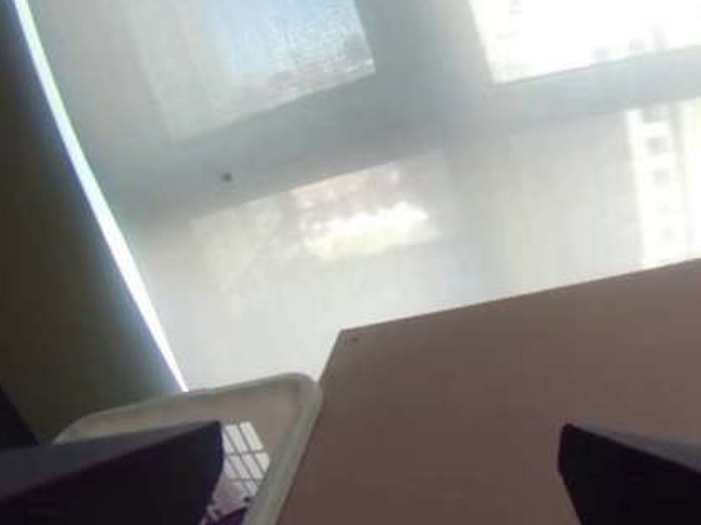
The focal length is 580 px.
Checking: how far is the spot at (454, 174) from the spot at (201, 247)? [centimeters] The distance is about 38.0 cm.
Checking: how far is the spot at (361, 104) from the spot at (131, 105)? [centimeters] The distance is about 33.8 cm.
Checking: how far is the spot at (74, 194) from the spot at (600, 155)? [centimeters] The distance is about 77.5 cm.
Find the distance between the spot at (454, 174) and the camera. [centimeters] It's 69.3 cm away.
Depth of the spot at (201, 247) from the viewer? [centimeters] Around 82.6 cm.
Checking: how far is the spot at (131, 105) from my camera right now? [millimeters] Roughly 764 mm.
